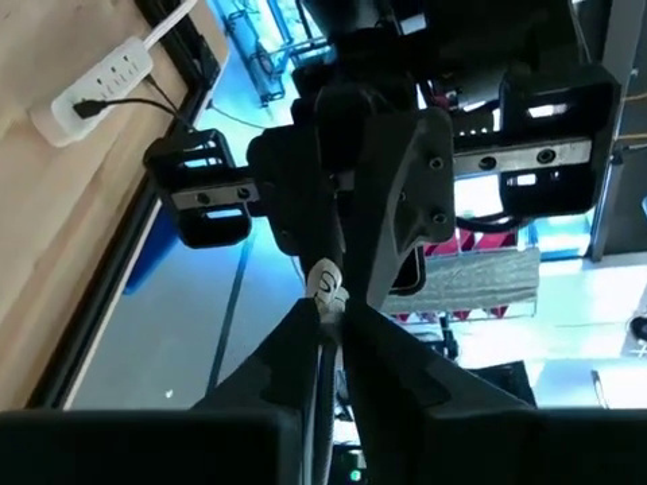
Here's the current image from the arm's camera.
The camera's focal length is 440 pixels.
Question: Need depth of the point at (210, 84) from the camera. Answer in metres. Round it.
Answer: approximately 0.66 m

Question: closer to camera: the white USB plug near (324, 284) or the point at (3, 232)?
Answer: the white USB plug near (324, 284)

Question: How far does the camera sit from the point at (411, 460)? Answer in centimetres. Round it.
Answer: approximately 6 cm

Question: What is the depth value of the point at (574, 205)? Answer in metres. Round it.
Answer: approximately 0.18 m

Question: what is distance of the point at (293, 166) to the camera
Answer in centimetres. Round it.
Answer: approximately 16 cm

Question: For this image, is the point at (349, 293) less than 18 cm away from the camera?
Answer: yes

